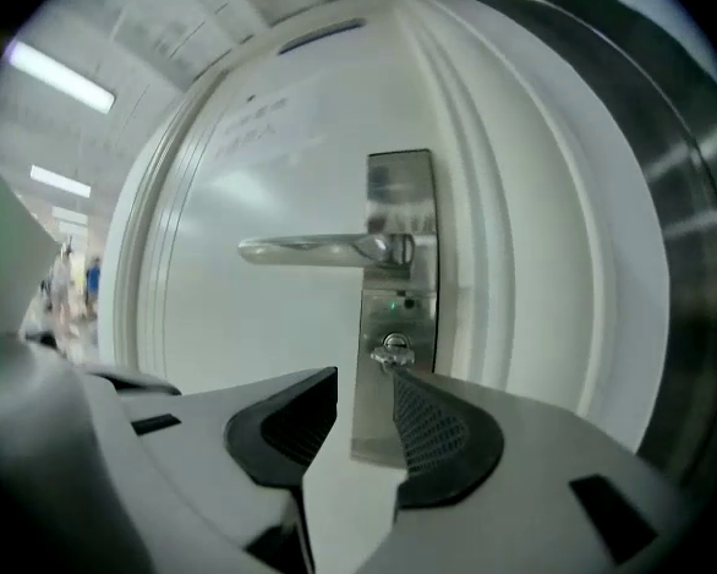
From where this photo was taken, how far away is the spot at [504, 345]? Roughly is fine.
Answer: 11 centimeters.
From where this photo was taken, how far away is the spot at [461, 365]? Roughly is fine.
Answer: 14 centimeters.
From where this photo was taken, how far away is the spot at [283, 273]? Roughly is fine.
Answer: 20 centimeters.
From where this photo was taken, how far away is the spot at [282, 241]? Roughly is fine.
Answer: 12 centimeters.
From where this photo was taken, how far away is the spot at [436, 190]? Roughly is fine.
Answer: 16 centimeters.
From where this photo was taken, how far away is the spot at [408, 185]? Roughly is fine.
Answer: 16 centimeters.
